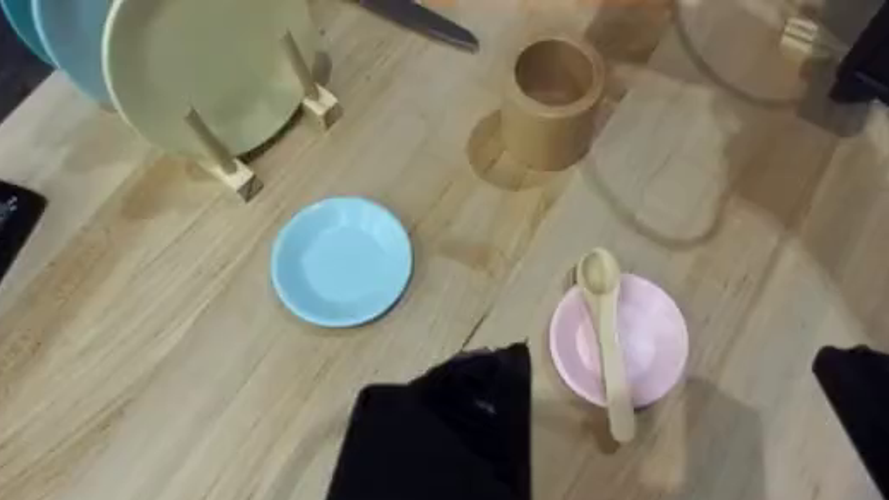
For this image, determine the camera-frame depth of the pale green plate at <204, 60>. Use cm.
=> ~31.5 centimetres
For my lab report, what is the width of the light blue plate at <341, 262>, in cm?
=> ~7.9 centimetres
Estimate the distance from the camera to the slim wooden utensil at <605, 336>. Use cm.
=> ~34.7 centimetres
